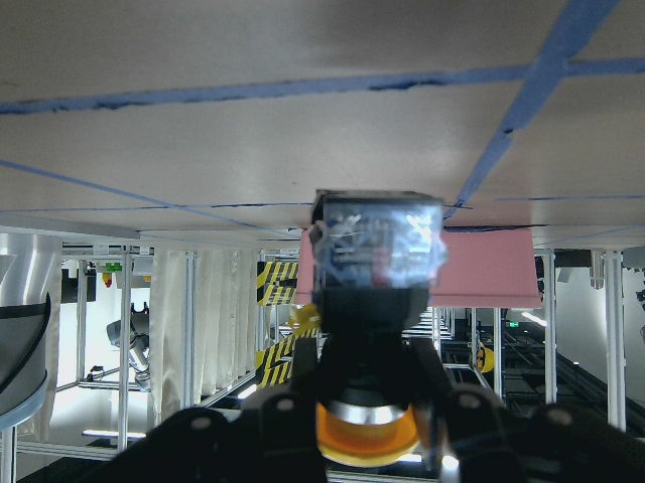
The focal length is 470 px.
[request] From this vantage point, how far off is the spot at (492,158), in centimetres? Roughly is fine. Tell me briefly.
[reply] That's 23 cm.
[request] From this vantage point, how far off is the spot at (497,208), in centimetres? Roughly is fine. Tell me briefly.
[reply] That's 42 cm.
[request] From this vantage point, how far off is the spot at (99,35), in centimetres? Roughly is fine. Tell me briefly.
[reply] That's 11 cm.
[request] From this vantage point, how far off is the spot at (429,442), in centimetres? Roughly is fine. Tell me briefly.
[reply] That's 12 cm.
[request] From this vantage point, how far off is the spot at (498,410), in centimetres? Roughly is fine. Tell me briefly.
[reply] That's 11 cm.
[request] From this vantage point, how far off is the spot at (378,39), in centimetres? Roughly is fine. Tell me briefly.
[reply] That's 11 cm.
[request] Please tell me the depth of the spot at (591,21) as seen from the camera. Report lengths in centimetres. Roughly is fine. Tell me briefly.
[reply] Looks like 10 cm.
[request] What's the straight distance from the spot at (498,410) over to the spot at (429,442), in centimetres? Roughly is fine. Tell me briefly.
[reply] Approximately 3 cm.
